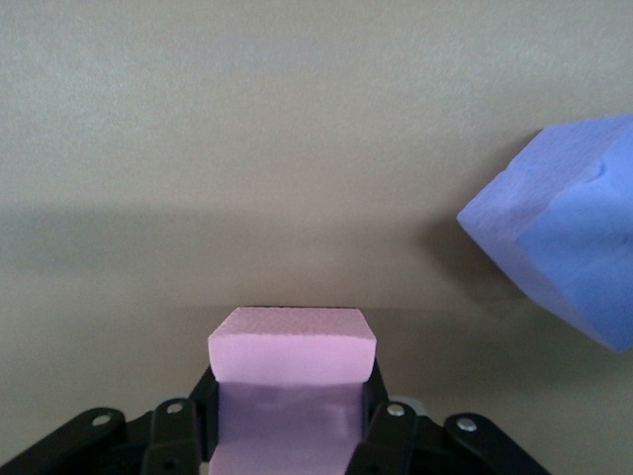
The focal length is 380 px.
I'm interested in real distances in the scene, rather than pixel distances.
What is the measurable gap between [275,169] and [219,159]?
0.026 meters

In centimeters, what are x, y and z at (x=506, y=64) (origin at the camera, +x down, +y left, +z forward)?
(-7.9, -8.3, 16.9)

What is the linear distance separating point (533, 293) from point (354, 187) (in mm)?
94

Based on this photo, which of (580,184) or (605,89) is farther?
(605,89)

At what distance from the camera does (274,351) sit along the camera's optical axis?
12.7 cm

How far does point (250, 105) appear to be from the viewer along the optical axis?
172mm

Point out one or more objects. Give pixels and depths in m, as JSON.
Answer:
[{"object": "pink block", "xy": [292, 347], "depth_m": 0.127}]

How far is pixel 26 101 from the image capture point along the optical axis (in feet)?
0.559

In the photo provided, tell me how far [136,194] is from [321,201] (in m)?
0.087

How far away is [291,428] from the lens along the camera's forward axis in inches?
5.07

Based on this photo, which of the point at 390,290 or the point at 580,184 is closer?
the point at 580,184

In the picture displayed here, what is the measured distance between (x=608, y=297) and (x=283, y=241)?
130mm

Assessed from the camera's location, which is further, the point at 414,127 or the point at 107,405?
the point at 107,405

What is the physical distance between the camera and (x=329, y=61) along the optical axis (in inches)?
6.63

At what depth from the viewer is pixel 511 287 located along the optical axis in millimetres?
191

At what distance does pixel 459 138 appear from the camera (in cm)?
17.6

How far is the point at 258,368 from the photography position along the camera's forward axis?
0.418ft

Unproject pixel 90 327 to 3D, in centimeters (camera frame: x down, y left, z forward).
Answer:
(4.3, 11.6, 19.3)
